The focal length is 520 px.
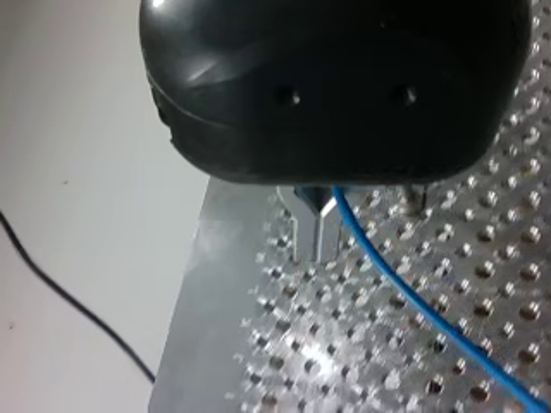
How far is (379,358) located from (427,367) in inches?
0.93

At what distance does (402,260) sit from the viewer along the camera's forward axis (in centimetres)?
28.1

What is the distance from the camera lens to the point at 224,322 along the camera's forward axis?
0.302m

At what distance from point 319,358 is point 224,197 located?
124mm

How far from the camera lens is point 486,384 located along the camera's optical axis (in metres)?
0.240

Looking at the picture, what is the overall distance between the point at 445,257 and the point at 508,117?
0.295ft

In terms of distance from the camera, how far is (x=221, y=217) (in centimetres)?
33.6

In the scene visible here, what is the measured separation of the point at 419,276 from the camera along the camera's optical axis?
0.273 meters

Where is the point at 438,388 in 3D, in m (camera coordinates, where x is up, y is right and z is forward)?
(-0.086, 0.077, 0.247)

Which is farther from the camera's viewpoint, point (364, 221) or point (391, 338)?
point (364, 221)

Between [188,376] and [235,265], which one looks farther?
[235,265]

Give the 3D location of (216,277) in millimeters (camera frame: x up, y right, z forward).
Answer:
(-44, -36, 317)

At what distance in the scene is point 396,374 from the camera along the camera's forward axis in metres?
0.256

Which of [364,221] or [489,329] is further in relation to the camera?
[364,221]

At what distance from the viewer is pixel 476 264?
26.6 cm

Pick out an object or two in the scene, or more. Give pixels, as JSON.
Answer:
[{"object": "blue cable", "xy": [414, 302]}]

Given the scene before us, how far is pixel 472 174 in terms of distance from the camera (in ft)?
0.946

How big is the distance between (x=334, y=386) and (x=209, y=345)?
7.7 centimetres
